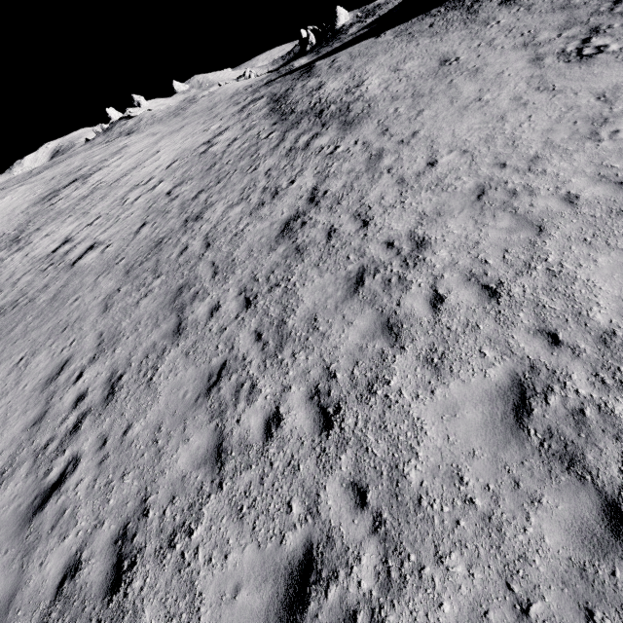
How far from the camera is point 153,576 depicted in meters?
4.81

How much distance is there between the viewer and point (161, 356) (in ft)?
27.1

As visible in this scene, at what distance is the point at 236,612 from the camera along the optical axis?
13.8 feet

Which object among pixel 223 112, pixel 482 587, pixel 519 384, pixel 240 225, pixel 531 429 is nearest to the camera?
pixel 482 587

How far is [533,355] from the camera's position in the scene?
17.0 feet

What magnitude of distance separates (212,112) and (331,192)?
2438cm

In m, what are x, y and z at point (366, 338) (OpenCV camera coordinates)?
(1.15, 0.56, 6.50)

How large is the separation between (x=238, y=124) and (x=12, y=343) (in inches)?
705

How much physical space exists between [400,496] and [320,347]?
314 cm

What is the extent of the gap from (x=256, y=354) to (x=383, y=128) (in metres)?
11.2

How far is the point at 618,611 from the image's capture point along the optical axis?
3.21 meters

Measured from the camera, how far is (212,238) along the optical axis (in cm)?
1157

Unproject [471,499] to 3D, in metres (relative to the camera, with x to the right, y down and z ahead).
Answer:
(2.17, 2.56, 4.23)

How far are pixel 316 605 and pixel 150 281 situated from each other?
10268 mm

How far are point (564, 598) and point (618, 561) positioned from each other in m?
0.74

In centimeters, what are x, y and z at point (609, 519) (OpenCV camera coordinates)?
(351, 245, 367)

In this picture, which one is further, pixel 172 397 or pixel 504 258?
pixel 172 397

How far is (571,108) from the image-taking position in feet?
31.0

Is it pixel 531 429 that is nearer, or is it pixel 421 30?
pixel 531 429

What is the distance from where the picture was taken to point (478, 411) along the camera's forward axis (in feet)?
16.1

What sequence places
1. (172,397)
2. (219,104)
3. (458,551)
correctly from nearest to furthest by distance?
1. (458,551)
2. (172,397)
3. (219,104)

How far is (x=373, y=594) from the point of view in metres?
3.92

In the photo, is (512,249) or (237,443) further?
(512,249)
